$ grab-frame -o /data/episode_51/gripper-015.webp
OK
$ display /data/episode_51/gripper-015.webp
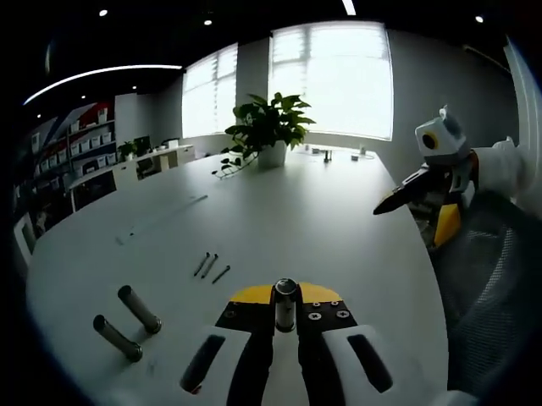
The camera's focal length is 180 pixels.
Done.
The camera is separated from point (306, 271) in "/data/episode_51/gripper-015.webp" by 9.5 inches.
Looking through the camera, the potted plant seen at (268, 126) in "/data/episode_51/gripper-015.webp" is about 28.4 inches away.
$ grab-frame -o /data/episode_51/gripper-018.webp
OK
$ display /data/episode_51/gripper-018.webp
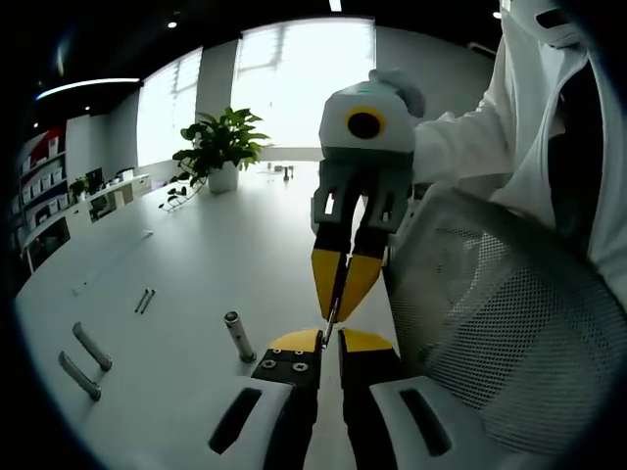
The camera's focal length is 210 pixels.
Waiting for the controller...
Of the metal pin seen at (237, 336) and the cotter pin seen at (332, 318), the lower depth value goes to the cotter pin.
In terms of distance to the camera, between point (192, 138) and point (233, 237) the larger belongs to point (192, 138).
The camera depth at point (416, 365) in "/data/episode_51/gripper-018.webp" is 7.7 inches.
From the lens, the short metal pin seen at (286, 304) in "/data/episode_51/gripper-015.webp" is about 4.4 inches away.
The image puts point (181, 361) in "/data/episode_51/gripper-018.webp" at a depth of 6.0 inches.
